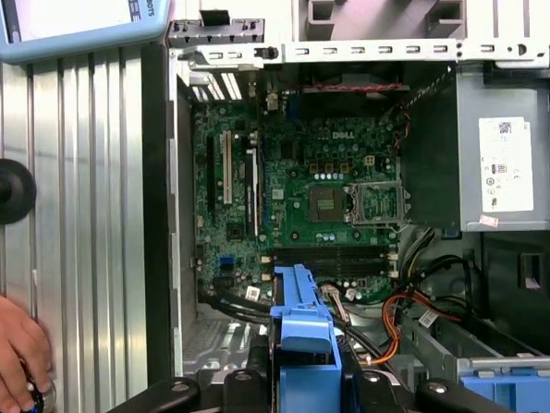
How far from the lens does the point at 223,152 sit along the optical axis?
0.43 m

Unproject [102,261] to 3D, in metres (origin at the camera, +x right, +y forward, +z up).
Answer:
(-0.220, 0.464, -0.070)

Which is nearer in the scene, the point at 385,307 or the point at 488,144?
the point at 488,144

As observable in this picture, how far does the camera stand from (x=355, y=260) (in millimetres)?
439

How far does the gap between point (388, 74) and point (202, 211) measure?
257mm

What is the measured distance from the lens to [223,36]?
1.069ft

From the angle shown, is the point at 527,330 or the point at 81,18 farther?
the point at 81,18

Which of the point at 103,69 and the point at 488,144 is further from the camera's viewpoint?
the point at 103,69

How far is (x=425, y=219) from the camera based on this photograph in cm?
37.2

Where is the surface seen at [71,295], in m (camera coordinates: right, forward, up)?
(-0.259, 0.465, -0.113)

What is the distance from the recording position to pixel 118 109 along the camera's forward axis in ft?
1.52

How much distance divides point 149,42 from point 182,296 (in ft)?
1.01

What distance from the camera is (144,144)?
28.8 centimetres

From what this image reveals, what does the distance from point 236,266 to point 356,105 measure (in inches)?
9.05

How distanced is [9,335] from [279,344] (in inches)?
17.21

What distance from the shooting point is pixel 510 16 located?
45.6cm

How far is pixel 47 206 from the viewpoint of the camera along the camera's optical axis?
46.6 cm

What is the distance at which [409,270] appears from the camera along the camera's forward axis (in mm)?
432

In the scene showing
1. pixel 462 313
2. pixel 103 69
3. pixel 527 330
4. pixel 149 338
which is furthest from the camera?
pixel 103 69

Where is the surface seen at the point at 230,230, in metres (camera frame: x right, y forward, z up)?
(-0.054, 0.442, -0.029)

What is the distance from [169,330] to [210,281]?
5.97 inches

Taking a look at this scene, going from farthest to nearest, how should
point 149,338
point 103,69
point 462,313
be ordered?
point 103,69, point 462,313, point 149,338

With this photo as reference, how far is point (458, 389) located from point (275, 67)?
0.26m
